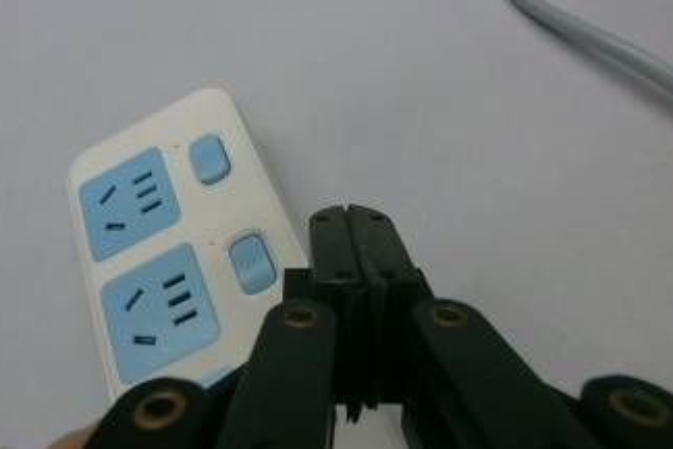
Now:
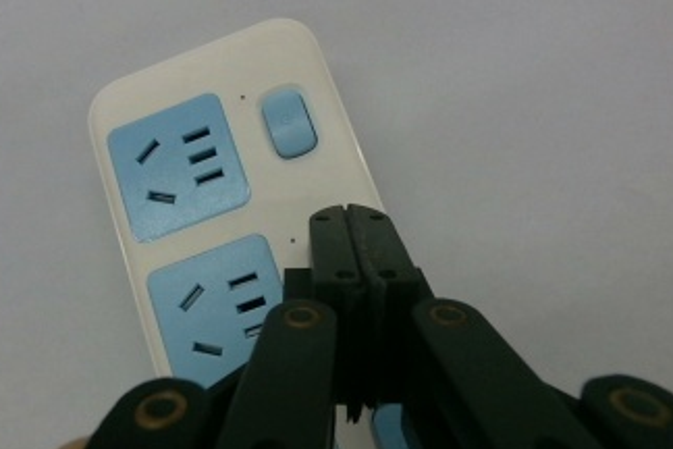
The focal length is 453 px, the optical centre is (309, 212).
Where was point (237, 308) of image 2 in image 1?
[169, 303]
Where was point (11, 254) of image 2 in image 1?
[5, 304]
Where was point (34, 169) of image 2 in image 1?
[30, 234]
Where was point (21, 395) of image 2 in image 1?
[0, 427]
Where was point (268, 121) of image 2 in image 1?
[195, 160]
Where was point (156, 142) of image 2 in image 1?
[114, 187]
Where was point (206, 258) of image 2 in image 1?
[146, 267]
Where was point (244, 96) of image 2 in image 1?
[177, 145]
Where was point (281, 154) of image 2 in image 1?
[204, 182]
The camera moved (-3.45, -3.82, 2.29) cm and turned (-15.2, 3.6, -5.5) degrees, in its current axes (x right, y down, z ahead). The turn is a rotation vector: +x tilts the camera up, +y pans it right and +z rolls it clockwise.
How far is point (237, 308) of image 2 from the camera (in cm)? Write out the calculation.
Same point in image 1: (169, 303)
Lens distortion: small
Corrected for the turn = (169, 303) rotated by (15.2, -3.6, 5.5) degrees = (137, 167)
Shift in y = 167 - 308 = -141 px
Pixels from centre = 167 - 212 = -45 px
Depth = (focal length · move down - pixels from centre · move ahead) / shift = (453 · (-3.82) - (-45) · 2.29) / (-141) = (-1730.46 - (-103.05)) / (-141) = -1627.41 / (-141) = 11.5 cm
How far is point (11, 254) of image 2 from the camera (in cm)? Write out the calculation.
Same point in image 1: (5, 304)
Lens distortion: small
Corrected for the turn = (5, 304) rotated by (15.2, -3.6, 5.5) degrees = (-37, 152)
Shift in y = 152 - 254 = -102 px
Pixels from centre = 152 - 212 = -60 px
Depth = (focal length · move down - pixels from centre · move ahead) / shift = (453 · (-3.82) - (-60) · 2.29) / (-102) = (-1730.46 - (-137.4)) / (-102) = -1593.06 / (-102) = 15.6 cm
